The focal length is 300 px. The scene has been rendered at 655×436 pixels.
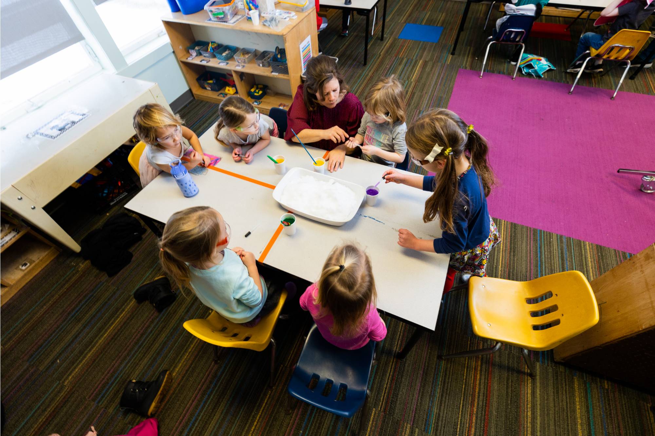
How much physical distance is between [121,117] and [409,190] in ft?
7.74

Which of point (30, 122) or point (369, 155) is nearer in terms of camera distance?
point (369, 155)

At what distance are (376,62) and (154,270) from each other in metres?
3.74

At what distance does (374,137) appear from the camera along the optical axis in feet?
6.23

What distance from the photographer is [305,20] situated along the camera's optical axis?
3.05m

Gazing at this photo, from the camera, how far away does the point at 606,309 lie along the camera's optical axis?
1.52 meters

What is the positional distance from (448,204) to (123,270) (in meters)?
2.40

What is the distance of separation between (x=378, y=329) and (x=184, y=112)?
358 centimetres

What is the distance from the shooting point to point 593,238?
2326 millimetres

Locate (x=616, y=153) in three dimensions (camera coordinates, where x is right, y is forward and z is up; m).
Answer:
(2.81, 2.90, 0.62)

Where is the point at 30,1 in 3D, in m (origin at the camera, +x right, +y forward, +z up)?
(-2.31, 2.31, 1.68)

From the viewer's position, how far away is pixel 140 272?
229 centimetres

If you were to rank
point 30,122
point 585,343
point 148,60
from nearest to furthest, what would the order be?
point 585,343 → point 30,122 → point 148,60

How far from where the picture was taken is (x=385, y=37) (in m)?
4.59

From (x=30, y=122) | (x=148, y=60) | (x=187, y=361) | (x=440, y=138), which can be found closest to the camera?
(x=440, y=138)

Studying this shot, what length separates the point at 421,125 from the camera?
4.11ft

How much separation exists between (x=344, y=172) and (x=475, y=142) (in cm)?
75

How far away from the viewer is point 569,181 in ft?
8.87

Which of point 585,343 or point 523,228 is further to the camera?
point 523,228

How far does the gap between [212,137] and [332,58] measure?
1.00m

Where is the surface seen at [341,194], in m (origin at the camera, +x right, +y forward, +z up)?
(0.08, 1.64, 0.13)

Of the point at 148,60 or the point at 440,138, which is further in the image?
the point at 148,60

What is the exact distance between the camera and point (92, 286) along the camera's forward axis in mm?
2250
